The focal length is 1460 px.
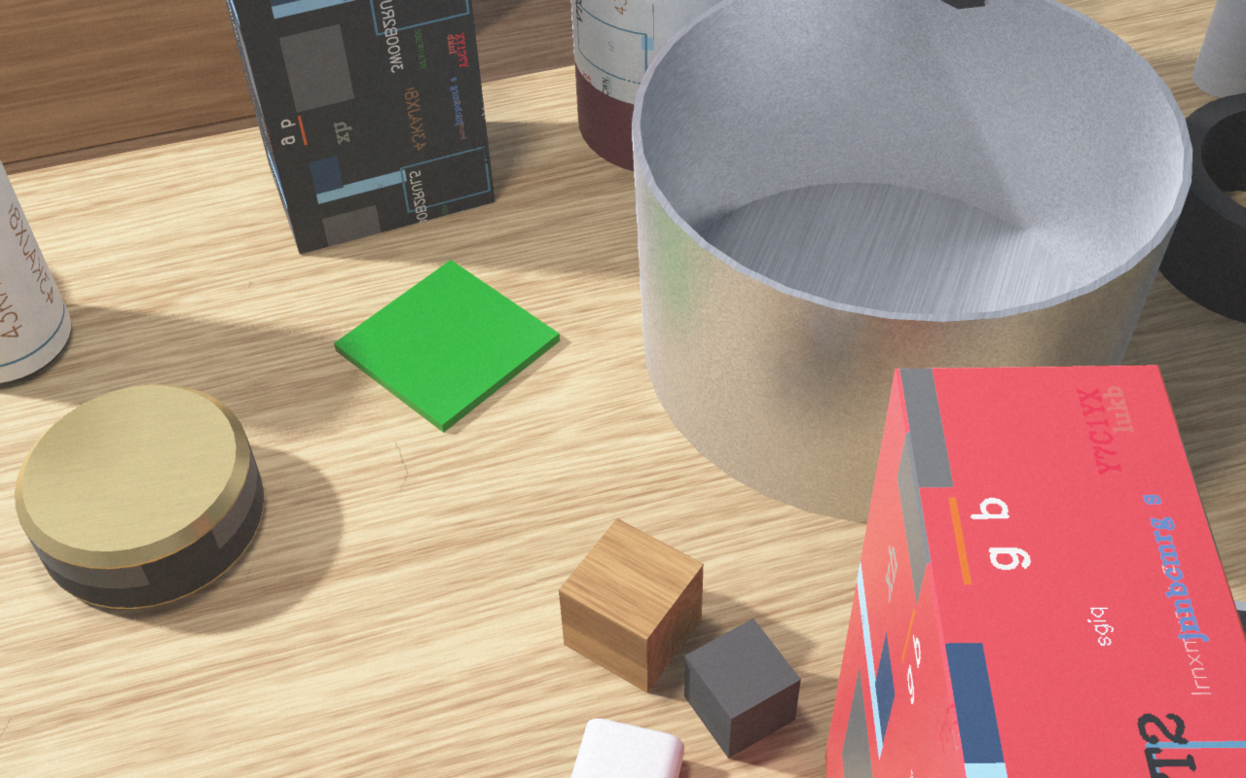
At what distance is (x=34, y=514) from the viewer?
20.52 inches

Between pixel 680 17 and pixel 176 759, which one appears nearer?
pixel 176 759

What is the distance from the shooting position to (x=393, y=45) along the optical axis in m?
0.595

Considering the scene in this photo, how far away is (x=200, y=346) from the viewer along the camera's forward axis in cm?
62.1

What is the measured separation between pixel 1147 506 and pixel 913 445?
5.1cm

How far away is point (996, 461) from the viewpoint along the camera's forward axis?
0.323m

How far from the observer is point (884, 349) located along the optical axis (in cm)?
47.7

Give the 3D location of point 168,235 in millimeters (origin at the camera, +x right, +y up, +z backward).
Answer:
(-207, 70, -667)

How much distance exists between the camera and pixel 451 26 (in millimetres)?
599

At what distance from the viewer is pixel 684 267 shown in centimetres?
50.8

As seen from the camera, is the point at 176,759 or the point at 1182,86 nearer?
the point at 176,759

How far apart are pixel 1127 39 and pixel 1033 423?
1.601ft

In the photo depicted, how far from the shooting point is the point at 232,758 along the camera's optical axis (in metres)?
0.496

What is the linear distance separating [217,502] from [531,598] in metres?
0.118

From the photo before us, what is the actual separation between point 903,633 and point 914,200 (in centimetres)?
36.6

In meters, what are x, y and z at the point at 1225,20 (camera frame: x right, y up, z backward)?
(0.284, 0.174, -0.689)
